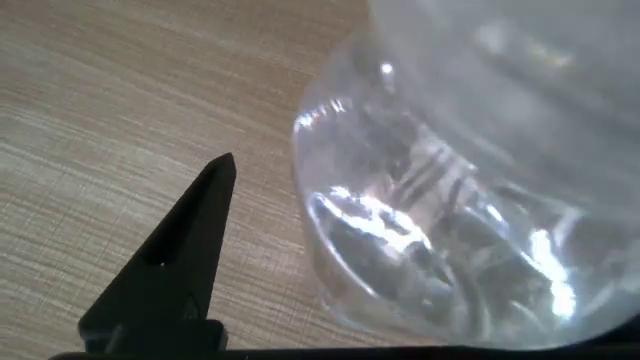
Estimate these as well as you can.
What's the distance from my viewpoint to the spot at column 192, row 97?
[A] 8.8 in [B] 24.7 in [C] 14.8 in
A
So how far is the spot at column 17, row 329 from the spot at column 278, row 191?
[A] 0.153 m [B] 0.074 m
A
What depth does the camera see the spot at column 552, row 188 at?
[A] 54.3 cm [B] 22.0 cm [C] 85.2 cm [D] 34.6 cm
B
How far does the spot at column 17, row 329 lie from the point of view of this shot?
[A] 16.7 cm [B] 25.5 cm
A
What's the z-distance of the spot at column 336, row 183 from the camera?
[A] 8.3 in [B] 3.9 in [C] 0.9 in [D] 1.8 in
A
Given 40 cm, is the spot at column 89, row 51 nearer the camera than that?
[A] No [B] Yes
B
